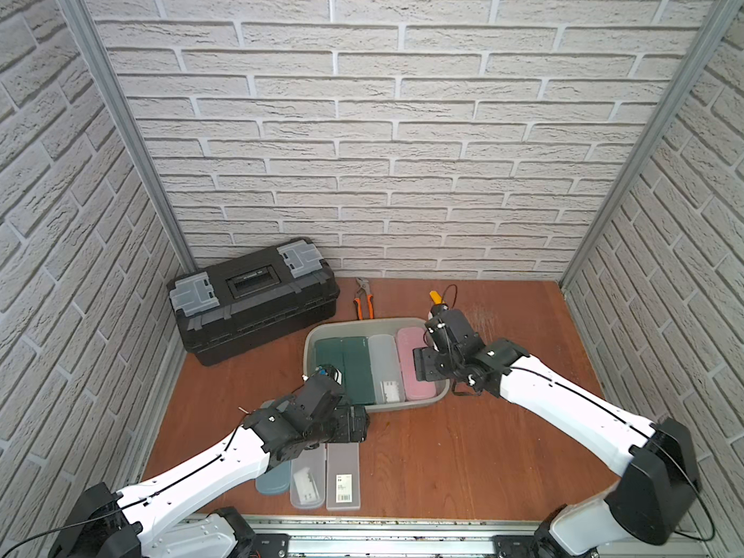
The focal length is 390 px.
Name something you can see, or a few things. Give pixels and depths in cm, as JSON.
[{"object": "dark green flat pencil case", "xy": [358, 380], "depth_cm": 97.9}, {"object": "clear frosted pencil case", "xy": [385, 378], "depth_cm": 99.5}, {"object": "black plastic toolbox", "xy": [227, 312], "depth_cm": 93.0}, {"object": "orange-handled pliers", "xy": [363, 291], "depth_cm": 119.9}]
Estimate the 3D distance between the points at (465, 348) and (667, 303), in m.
0.563
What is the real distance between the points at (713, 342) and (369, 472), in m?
0.730
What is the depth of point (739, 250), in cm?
69.1
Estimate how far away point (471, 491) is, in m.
0.843
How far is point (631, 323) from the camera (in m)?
0.966
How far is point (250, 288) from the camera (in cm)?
97.8
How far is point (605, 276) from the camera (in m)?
1.070
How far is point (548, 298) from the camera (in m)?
1.203
